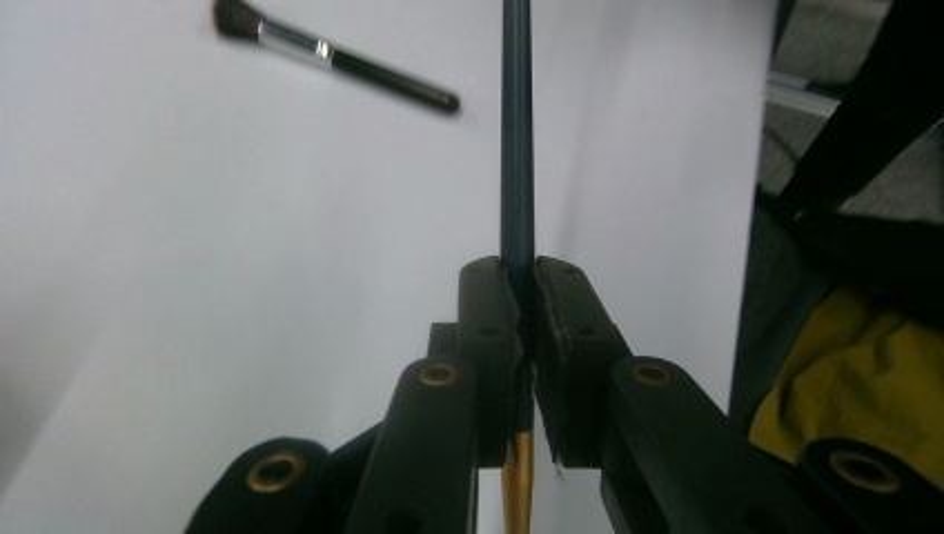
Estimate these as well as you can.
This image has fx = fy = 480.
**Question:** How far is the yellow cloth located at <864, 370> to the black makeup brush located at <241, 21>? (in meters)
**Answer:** About 0.394 metres

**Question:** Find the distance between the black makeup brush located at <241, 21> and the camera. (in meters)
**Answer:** About 0.262 metres

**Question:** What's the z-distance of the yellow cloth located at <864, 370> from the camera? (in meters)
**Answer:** About 0.265 metres

